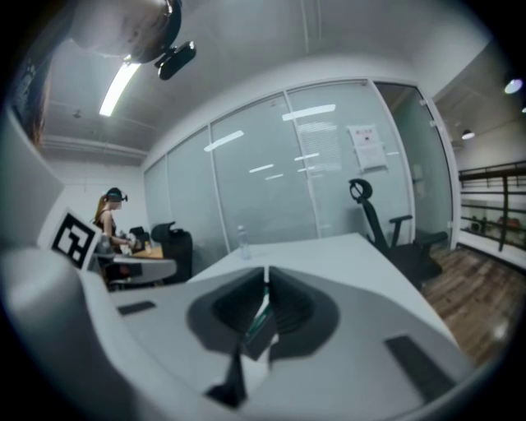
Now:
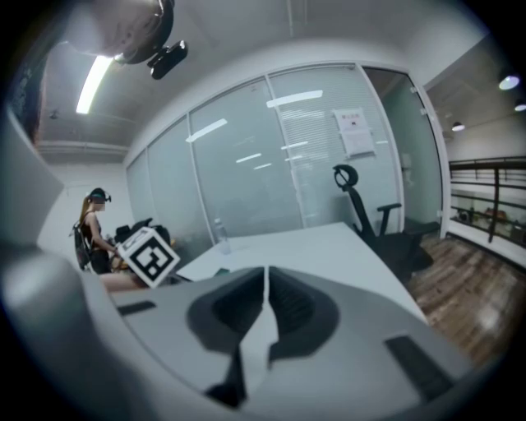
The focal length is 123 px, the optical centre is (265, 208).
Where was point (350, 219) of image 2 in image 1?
[364, 230]
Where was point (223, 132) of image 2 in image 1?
[240, 143]
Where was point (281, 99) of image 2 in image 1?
[297, 113]
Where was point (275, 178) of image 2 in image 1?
[292, 188]
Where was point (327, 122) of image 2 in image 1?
[341, 136]
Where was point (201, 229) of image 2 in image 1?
[216, 235]
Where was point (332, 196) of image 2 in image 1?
[347, 208]
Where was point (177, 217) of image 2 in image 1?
[192, 222]
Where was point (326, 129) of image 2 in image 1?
[341, 143]
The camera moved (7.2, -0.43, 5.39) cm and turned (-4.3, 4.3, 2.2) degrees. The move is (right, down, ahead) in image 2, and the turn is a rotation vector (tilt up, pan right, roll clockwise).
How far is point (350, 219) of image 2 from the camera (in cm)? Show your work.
Same point in image 1: (364, 230)
Lens distortion: too large to triangulate
Depth: about 105.9 cm
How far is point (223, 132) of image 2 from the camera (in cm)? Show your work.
Same point in image 1: (240, 143)
Lens distortion: too large to triangulate
Depth: about 119.8 cm
